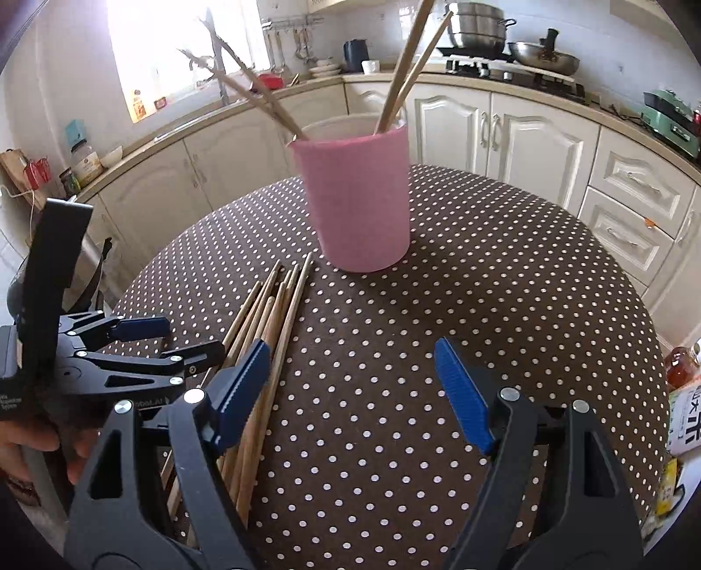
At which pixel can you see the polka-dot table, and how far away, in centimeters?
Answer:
(481,285), 19.5 centimetres
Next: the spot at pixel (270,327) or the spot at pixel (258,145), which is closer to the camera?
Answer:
The spot at pixel (270,327)
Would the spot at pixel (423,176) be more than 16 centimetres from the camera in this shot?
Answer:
Yes
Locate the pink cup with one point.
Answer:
(359,201)
